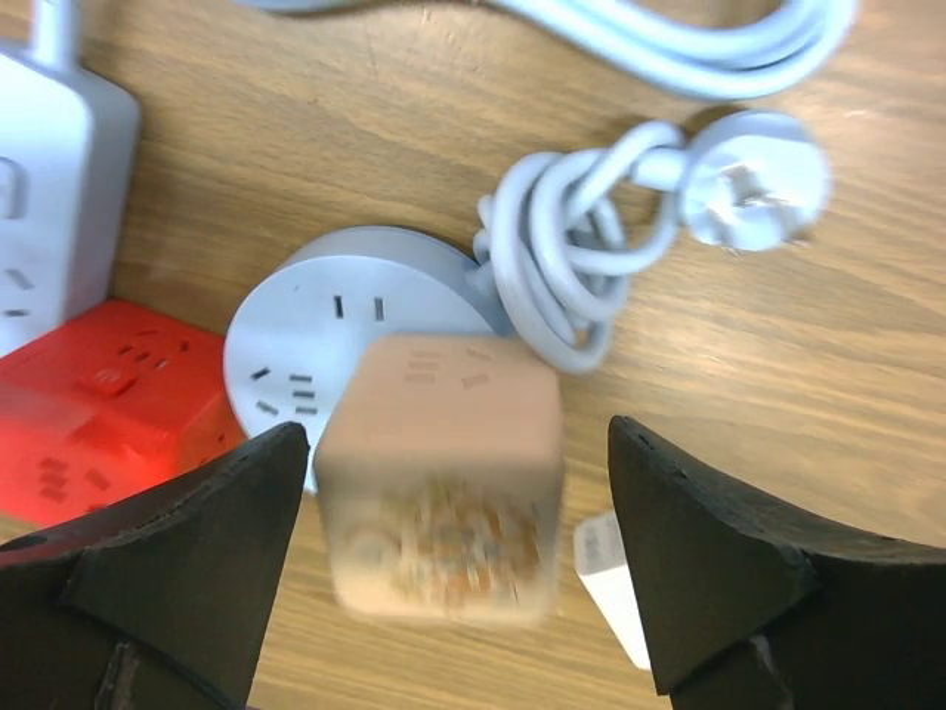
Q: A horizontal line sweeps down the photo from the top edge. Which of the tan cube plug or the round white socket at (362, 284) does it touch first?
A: the round white socket
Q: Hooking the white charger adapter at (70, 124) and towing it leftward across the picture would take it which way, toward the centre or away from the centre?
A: away from the centre
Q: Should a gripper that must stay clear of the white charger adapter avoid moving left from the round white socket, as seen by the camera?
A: yes
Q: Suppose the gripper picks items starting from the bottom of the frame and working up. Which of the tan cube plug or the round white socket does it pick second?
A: the round white socket
